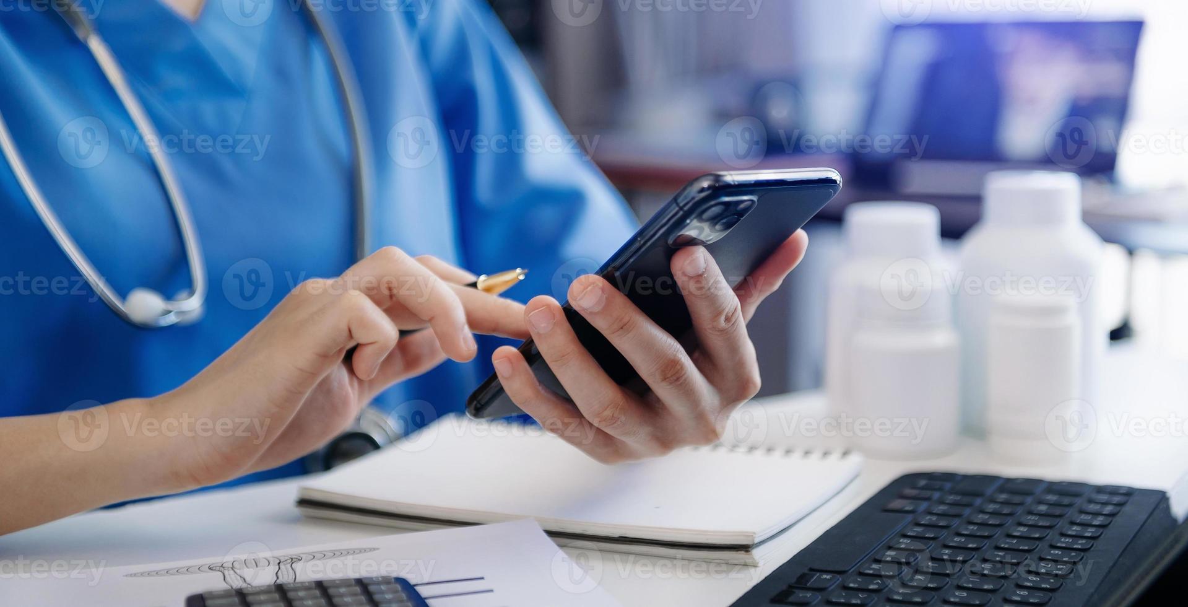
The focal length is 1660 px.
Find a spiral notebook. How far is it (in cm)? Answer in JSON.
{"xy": [582, 492], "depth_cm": 61.9}
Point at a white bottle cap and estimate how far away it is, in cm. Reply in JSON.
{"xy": [1031, 197], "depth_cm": 68.2}
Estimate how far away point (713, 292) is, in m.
0.570
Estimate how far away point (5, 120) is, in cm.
69.8
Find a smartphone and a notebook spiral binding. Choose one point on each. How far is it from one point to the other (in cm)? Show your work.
Smartphone: at (647, 258), depth ~ 55.2 cm
Notebook spiral binding: at (732, 448), depth ~ 67.6 cm
Difference across the image ~ 8.3 cm
Depth difference = 67.6 - 55.2 = 12.4 cm
Straight-line distance = sqrt(difference across the image**2 + depth difference**2) = sqrt(8.3**2 + 12.4**2) = 14.9 cm
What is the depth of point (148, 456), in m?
0.596
